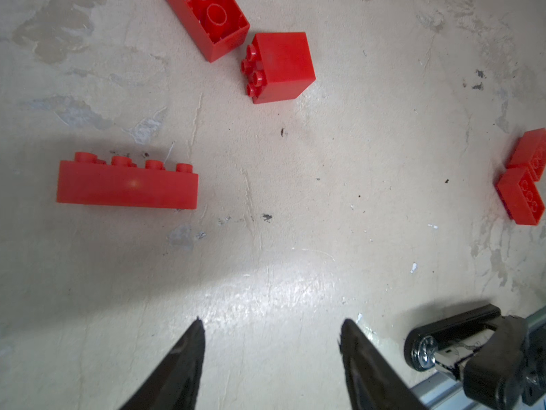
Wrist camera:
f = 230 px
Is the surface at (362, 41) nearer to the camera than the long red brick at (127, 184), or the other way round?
the long red brick at (127, 184)
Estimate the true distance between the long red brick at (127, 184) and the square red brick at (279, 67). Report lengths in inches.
4.5 inches
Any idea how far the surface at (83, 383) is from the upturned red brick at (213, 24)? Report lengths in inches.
8.6 inches
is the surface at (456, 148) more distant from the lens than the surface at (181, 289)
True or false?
true
